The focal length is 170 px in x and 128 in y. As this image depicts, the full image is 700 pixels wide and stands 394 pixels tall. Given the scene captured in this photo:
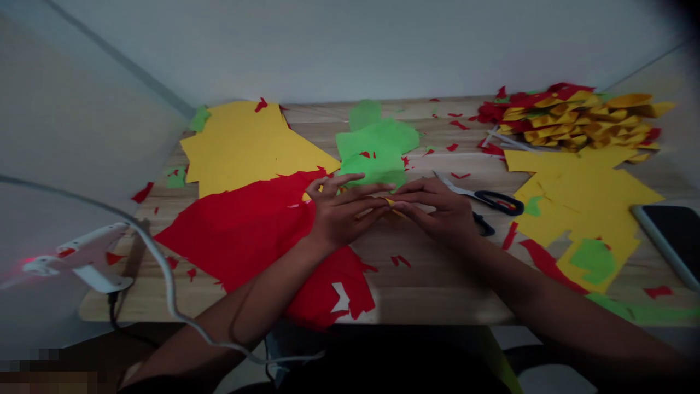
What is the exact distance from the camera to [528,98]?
14.74 inches

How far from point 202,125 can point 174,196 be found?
0.793 feet

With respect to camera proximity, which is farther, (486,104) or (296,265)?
(486,104)

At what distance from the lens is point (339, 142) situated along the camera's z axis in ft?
1.126

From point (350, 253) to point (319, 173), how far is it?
0.651 ft

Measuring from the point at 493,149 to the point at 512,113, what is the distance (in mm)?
118

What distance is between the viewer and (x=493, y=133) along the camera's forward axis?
1.199ft

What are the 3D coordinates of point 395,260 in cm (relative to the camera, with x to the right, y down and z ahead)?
(7.0, 13.4, 26.4)

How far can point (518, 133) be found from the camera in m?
0.357

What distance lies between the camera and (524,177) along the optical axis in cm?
31.7

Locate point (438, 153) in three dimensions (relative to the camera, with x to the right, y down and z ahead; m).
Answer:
(0.184, -0.114, 0.354)

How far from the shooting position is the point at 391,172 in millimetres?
318

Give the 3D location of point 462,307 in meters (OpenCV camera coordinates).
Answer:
(0.153, 0.204, 0.233)

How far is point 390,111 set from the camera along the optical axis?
0.411 meters

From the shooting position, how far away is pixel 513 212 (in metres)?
0.288

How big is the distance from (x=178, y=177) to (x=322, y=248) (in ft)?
1.251

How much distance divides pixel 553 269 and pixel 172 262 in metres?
0.583

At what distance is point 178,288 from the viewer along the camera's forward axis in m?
0.266

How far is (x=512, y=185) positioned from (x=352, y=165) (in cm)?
29.6
